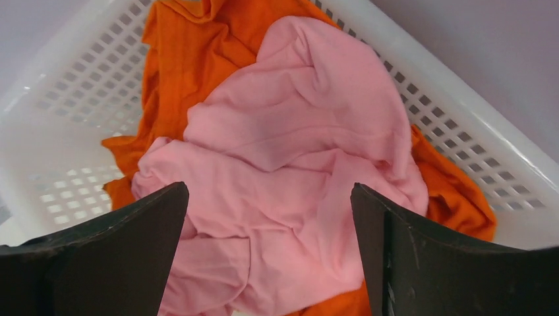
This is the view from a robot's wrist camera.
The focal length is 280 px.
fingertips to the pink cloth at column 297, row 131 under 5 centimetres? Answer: No.
